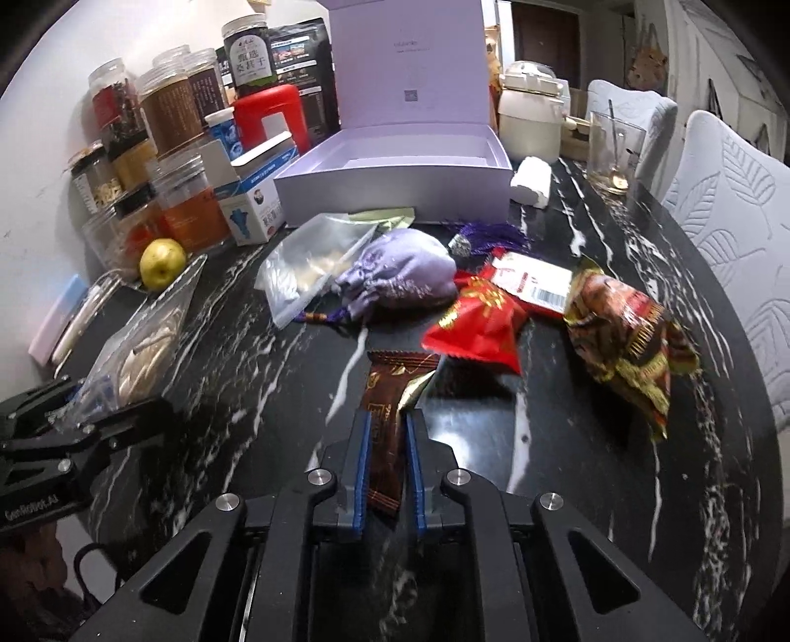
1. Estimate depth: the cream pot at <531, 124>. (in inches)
Roughly 12.0 in from the viewpoint.
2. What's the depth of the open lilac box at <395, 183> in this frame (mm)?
240 mm, roughly.
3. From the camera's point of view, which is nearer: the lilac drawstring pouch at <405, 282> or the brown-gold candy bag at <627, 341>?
That would be the brown-gold candy bag.
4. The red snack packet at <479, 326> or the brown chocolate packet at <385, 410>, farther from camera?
I think the red snack packet.
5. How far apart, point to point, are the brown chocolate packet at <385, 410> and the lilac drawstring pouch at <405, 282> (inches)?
They're about 3.3 in apart.
